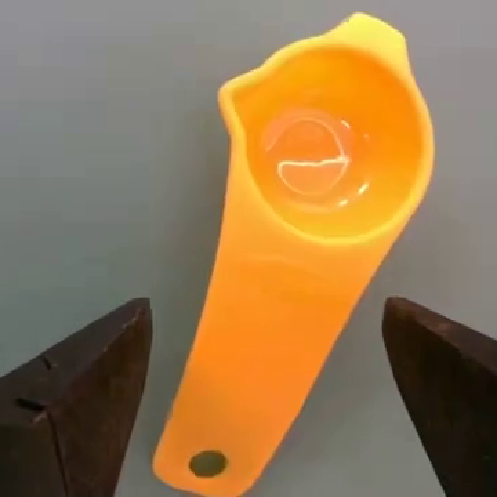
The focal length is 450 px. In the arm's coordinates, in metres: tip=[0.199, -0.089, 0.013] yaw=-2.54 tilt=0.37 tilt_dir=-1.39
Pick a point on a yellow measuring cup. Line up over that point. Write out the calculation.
Yellow measuring cup: pixel (308, 236)
Where the gripper would land: (276, 323)
Gap right in the image: about 0.003 m
Gap up in the image: about 0.021 m
Image right, in the arm's axes = (cos(yaw), sin(yaw)) = (cos(-2.54), sin(-2.54)) = (-0.824, -0.566)
Image up, in the arm's axes = (-sin(yaw), cos(yaw)) = (0.566, -0.824)
Move = gap right * image right + gap up * image up = 0.003 * (-0.824, -0.566) + 0.021 * (0.566, -0.824) = (0.009, -0.019) m
Target = tip + move = (0.199, -0.089) + (0.009, -0.019) = (0.208, -0.108) m
Distance to move = sqrt(0.009^2 + (-0.019)^2) = 0.021 m
Lined up before moving (within 0.02 m)? 0.021 >= 0.02, so no
